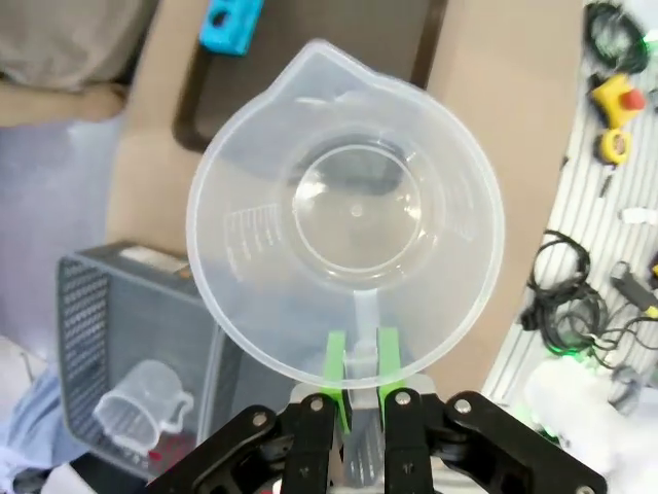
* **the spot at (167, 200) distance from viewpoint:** 18.4 inches
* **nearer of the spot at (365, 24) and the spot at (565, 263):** the spot at (365, 24)
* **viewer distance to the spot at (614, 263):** 23.6 inches
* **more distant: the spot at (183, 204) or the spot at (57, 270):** the spot at (183, 204)
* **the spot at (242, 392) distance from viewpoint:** 20.5 inches
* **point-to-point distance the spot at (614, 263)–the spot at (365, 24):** 25.1 inches
